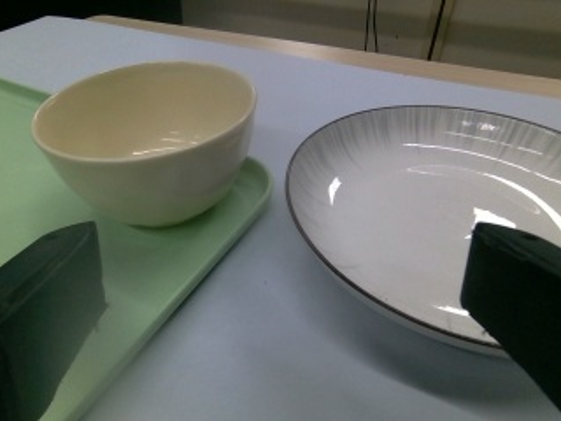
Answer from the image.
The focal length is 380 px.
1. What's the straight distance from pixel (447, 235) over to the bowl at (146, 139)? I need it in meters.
about 0.201 meters
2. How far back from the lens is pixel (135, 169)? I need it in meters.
about 0.164 meters
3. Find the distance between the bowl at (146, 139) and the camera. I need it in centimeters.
about 26.1 centimeters
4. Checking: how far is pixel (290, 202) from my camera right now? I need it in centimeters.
about 18.9 centimeters
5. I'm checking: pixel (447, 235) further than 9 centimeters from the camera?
yep
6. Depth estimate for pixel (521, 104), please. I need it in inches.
about 13.4 inches
